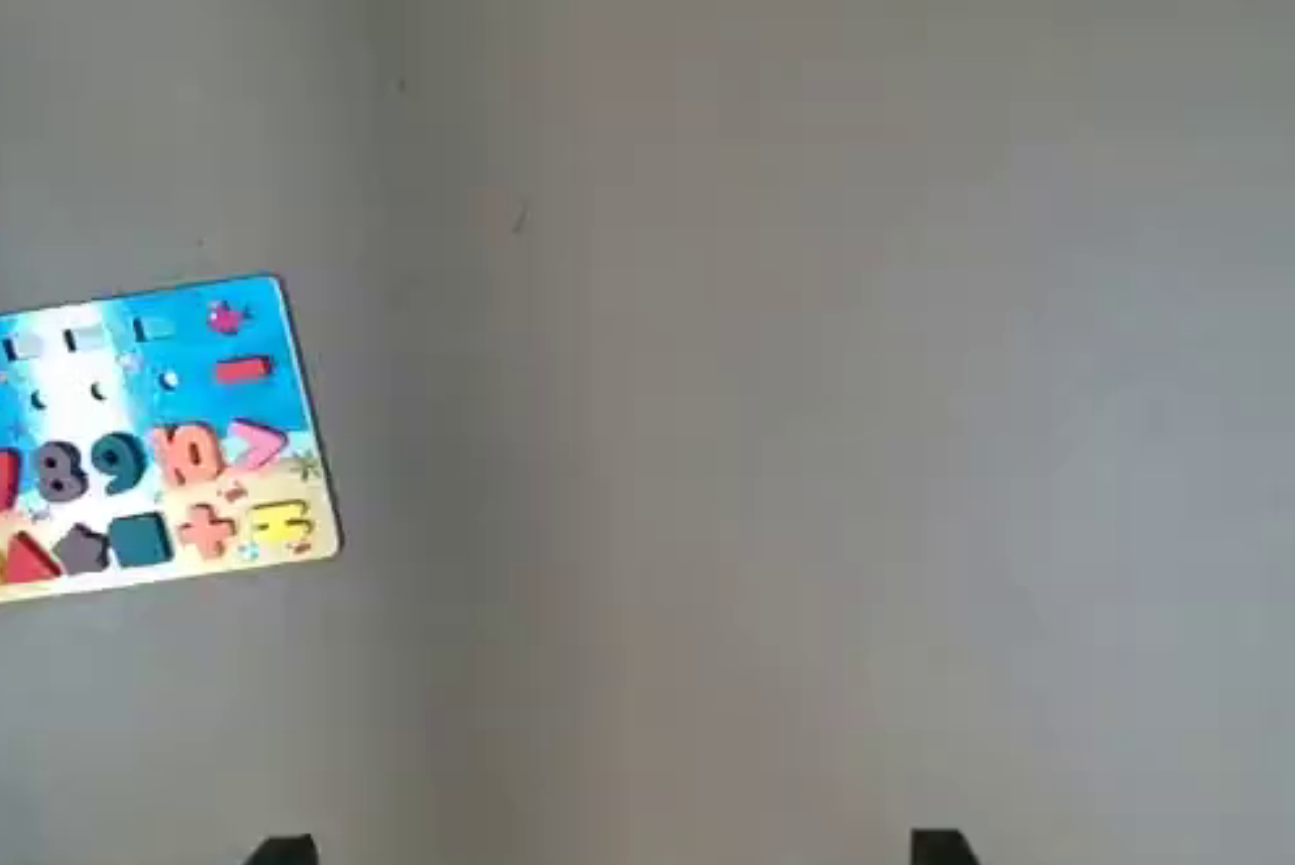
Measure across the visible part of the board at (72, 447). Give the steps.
True size: about 17.7 cm
Endpoints: (53, 309), (92, 589)
Apparent size = sqrt((92 - 53)^2 + (589 - 309)^2) = 283 px
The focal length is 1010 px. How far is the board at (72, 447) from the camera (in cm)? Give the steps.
Distance = focal length * true size / apparent size = 1010 * 17.7 / 283 = 63.2 cm
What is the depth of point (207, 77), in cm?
57.8
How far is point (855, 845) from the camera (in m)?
0.691
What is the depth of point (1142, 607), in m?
0.649
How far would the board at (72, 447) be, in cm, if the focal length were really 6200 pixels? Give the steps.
Distance = focal length * true size / apparent size = 6200 * 17.7 / 283 = 387.8 cm
